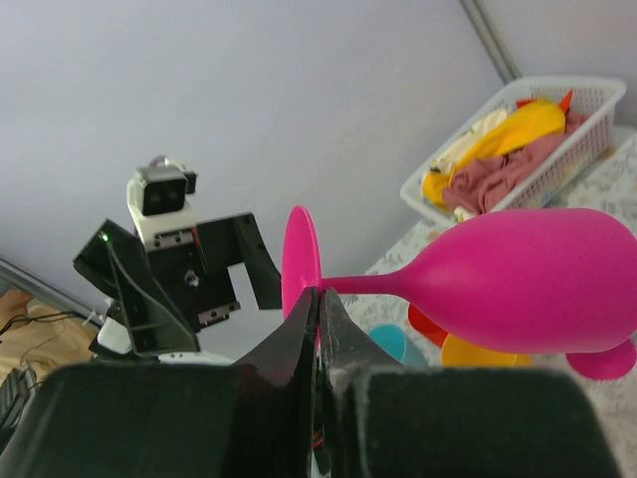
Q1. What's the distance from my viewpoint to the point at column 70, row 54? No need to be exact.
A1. ~64 cm

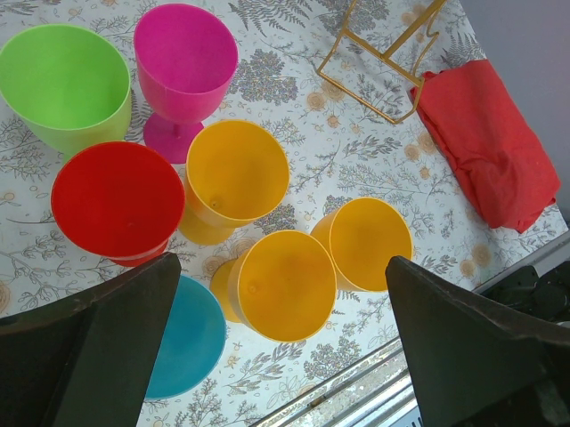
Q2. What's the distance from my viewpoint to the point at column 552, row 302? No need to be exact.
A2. ~44 cm

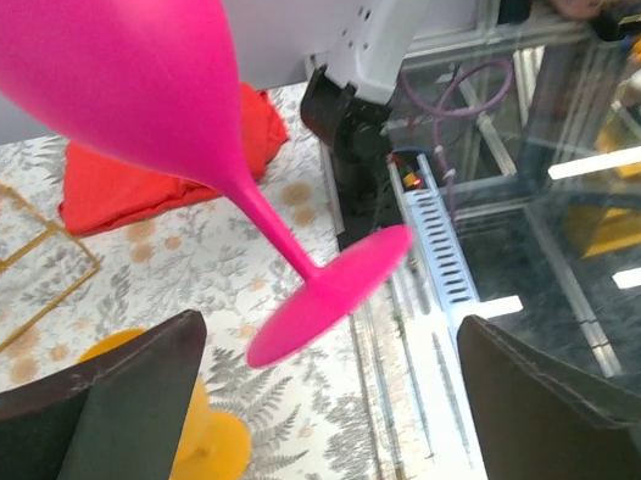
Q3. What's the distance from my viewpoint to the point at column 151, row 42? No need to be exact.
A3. ~13 cm

